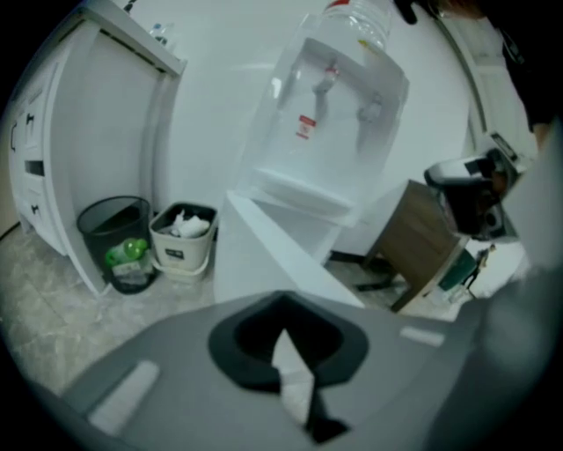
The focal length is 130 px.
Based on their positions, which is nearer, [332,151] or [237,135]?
[332,151]

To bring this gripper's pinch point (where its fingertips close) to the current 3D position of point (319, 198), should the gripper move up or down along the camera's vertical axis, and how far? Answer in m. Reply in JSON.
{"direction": "up", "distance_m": 0.104}

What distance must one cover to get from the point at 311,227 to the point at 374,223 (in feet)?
2.404

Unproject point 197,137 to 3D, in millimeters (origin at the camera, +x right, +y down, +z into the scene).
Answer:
(-350, -357, 431)

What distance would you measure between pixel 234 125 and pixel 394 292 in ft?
4.779

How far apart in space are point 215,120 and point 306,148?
0.443 m

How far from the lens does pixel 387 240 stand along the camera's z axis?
823 mm

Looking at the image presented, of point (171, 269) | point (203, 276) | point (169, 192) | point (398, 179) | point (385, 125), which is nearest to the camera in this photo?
point (385, 125)

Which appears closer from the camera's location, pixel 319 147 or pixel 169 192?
pixel 319 147

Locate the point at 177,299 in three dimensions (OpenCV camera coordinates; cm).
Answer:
(-36.7, 25.8, 35.3)

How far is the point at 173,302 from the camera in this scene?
0.338m

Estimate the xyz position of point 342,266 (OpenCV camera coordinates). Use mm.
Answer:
(421, 295, 870)

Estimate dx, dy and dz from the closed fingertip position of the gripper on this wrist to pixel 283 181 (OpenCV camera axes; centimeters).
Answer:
(-0.7, -12.8, 11.4)

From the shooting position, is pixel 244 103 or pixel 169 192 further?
pixel 169 192

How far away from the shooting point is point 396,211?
79.5cm

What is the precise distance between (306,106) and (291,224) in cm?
26.5

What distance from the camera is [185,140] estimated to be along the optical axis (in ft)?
1.389

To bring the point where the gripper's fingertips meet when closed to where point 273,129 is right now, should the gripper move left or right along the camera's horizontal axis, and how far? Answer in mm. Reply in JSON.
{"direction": "left", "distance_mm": 26}

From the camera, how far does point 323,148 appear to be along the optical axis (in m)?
0.250

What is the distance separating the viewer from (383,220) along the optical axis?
834 mm

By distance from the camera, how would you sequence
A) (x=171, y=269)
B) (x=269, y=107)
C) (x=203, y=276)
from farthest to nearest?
(x=203, y=276), (x=171, y=269), (x=269, y=107)

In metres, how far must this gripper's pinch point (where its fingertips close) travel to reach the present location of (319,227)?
0.266

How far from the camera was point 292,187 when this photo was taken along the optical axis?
22.8 centimetres

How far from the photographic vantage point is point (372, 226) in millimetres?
833

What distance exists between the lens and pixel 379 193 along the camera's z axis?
72.0cm

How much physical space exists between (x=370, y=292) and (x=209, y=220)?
3.399 feet

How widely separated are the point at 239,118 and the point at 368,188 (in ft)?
1.709
